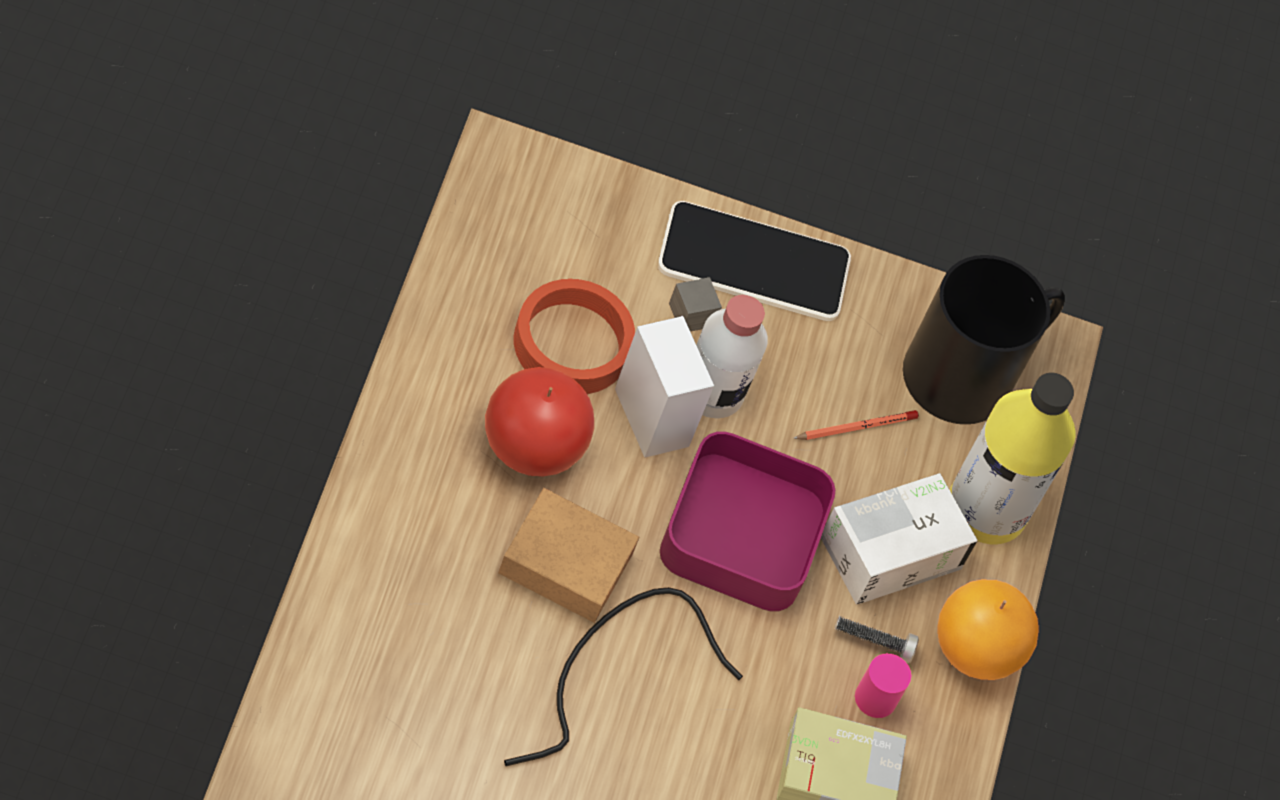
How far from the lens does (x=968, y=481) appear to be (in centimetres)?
263.5

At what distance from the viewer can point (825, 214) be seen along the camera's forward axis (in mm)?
3936

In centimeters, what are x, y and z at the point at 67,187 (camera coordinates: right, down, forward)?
(-63.2, -23.5, 374.9)

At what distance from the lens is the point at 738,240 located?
276.9 centimetres

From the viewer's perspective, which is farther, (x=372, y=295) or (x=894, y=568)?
(x=372, y=295)

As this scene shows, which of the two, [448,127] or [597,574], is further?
[448,127]

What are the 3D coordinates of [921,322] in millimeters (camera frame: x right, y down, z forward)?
(225, -62, 2710)

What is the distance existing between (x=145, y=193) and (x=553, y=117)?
48.8 centimetres

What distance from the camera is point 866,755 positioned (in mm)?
2522

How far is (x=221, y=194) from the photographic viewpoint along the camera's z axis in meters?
3.785

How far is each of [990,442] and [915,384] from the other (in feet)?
0.491

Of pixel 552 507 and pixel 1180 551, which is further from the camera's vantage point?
pixel 1180 551

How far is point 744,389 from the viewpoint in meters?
2.660

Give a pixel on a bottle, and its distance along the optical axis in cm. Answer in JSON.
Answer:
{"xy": [1015, 459], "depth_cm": 257.1}

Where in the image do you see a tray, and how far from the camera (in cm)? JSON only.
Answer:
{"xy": [747, 521], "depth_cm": 263.7}

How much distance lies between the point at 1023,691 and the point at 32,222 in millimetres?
1193

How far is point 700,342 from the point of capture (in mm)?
2633

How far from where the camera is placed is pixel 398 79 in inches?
154.19

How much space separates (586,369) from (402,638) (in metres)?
0.274
